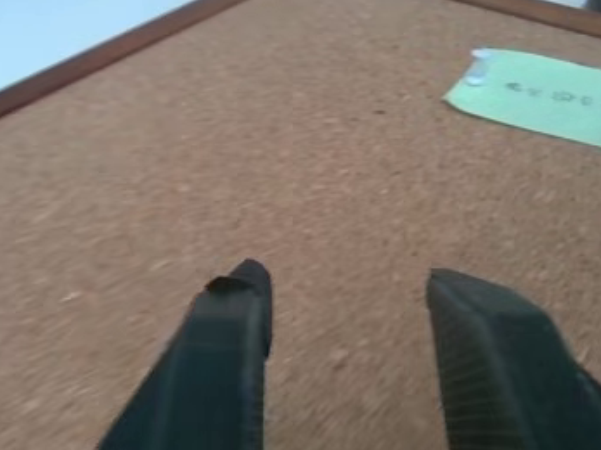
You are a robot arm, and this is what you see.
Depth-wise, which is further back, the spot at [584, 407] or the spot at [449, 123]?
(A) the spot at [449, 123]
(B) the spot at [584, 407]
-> A
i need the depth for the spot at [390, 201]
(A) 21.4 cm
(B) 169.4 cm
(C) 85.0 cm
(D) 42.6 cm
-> A
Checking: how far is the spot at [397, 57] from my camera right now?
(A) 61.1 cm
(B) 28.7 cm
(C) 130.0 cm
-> B
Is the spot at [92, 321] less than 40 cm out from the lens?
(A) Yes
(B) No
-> A
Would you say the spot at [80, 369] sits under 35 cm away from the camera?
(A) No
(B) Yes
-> B
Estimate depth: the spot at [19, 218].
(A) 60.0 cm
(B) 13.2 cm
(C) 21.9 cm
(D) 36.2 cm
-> C
